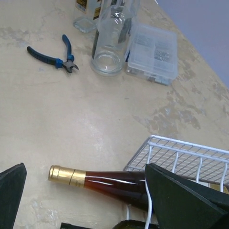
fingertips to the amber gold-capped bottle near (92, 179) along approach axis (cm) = 10.4
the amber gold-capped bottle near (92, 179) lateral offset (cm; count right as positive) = 1.1
